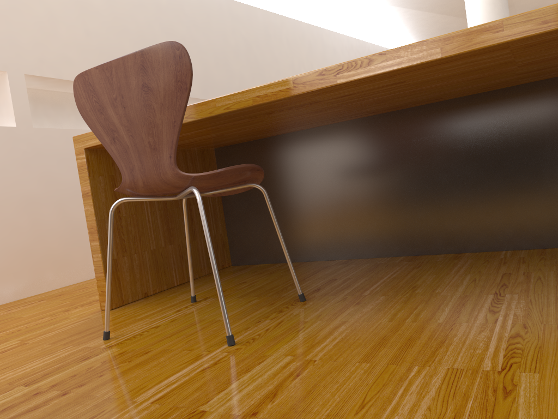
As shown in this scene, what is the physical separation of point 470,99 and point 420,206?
16.4 inches

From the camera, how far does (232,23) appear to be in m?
3.98

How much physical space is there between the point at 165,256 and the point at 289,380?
117 cm

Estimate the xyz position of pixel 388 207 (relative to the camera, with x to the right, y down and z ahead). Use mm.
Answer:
(425, -7, 1881)

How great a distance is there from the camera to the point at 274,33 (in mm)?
4581

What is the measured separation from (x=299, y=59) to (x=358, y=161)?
3375 millimetres

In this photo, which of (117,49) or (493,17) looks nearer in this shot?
(117,49)

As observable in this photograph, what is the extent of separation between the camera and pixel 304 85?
121 centimetres

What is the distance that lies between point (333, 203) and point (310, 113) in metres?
0.51

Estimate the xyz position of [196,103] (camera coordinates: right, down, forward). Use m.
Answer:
(-0.24, -0.30, 1.38)

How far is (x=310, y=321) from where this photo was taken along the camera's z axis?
1175mm

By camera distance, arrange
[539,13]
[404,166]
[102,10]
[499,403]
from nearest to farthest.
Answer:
1. [499,403]
2. [539,13]
3. [404,166]
4. [102,10]

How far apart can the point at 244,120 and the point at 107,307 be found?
27.1 inches

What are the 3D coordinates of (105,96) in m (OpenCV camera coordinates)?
(-0.43, -0.28, 1.19)

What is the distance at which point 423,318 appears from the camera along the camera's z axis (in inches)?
42.1

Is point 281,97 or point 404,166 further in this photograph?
point 404,166

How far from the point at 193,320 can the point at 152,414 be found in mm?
573

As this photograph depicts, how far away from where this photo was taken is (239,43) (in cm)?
403

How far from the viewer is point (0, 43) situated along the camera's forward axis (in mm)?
2243

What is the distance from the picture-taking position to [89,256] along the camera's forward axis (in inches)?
100

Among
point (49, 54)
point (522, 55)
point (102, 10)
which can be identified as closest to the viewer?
point (522, 55)

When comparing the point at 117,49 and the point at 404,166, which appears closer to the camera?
the point at 404,166

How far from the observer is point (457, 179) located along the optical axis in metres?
1.74
